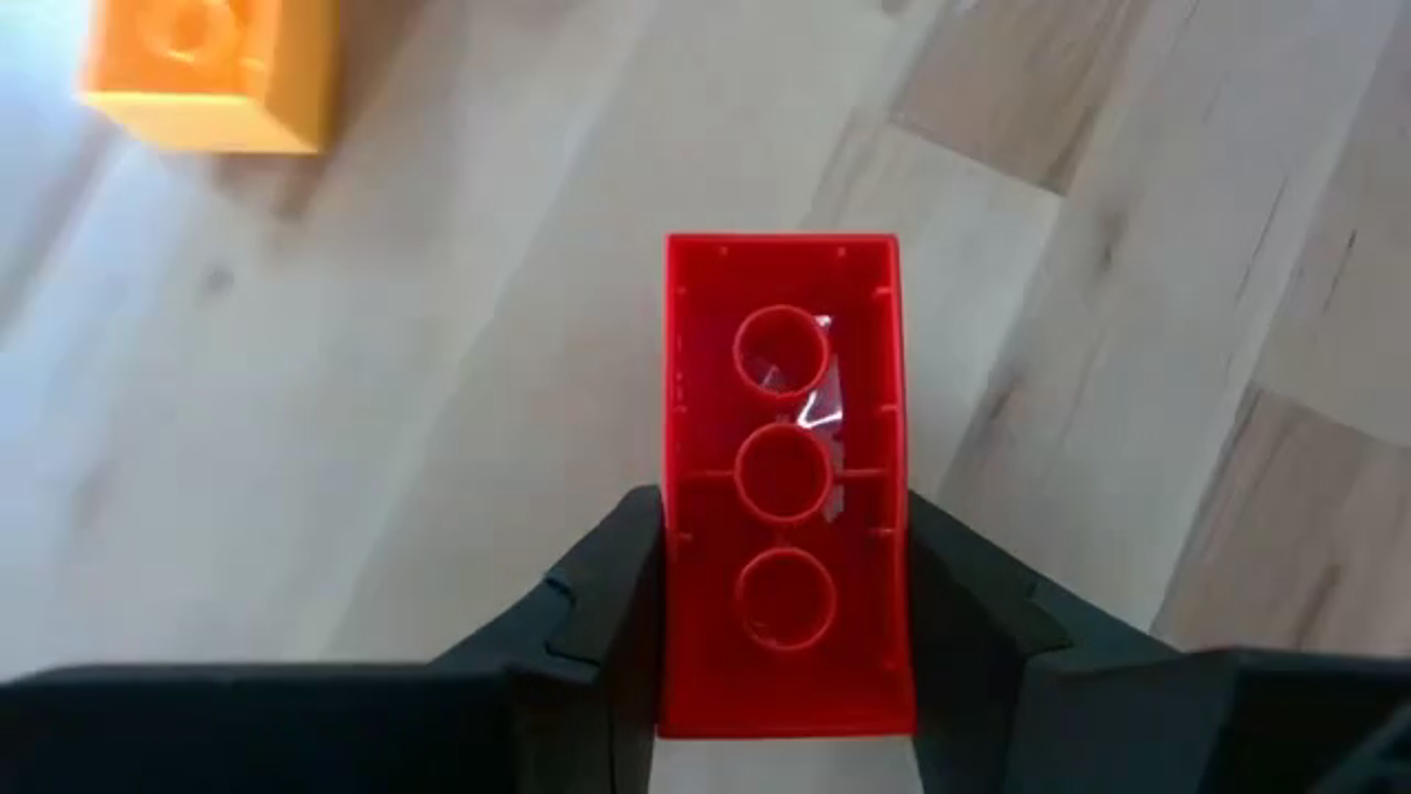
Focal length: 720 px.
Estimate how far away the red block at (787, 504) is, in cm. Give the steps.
Physical size: about 6.2 cm
Edges: (787, 234), (787, 735)
Size in the image = 735 - 234 = 501 px
Depth = focal length * physical size / size in the image = 720 * 6.2 / 501 = 8.9 cm
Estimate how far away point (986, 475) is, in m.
0.129
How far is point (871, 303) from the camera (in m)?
0.096
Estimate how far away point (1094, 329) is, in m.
0.132
